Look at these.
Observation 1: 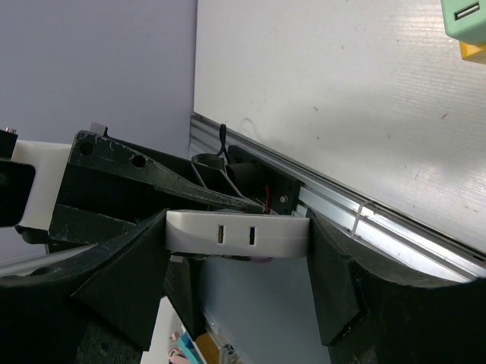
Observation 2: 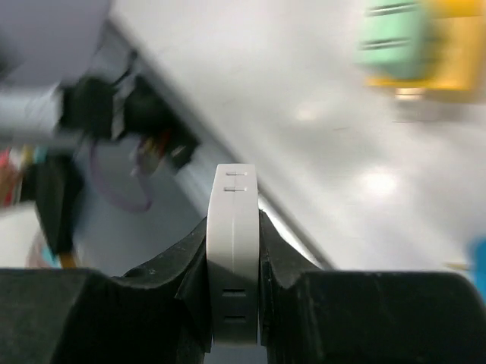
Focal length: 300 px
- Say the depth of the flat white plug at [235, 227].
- 0.101 metres
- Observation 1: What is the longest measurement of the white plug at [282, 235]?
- 0.061 metres
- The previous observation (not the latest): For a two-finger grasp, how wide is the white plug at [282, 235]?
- 0.018 metres
